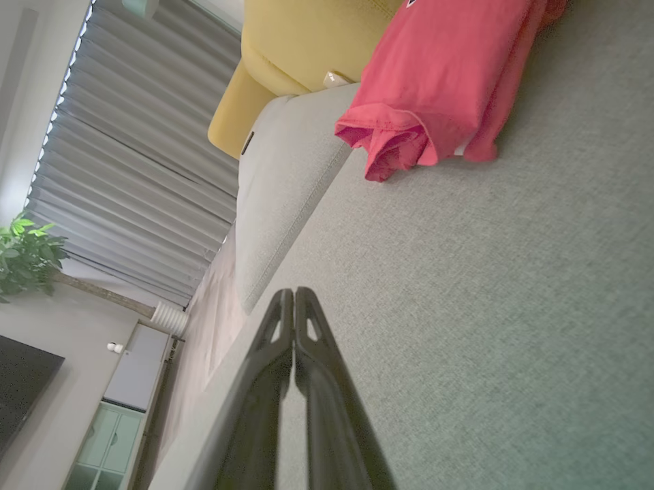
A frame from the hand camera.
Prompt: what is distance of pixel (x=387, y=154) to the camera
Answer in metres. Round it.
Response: 0.3

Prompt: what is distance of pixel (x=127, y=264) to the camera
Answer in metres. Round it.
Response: 3.8

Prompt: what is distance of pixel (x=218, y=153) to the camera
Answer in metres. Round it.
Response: 3.6

